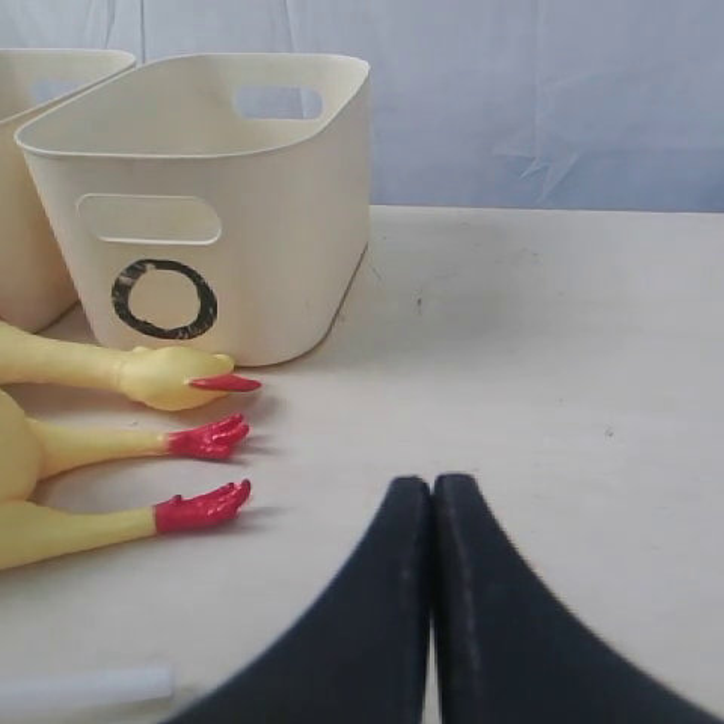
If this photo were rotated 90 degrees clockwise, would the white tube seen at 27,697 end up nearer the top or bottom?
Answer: top
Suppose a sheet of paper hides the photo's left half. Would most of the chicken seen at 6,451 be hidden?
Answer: yes
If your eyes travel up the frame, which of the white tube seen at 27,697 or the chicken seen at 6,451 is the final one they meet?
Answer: the chicken
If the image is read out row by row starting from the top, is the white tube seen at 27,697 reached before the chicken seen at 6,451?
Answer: no
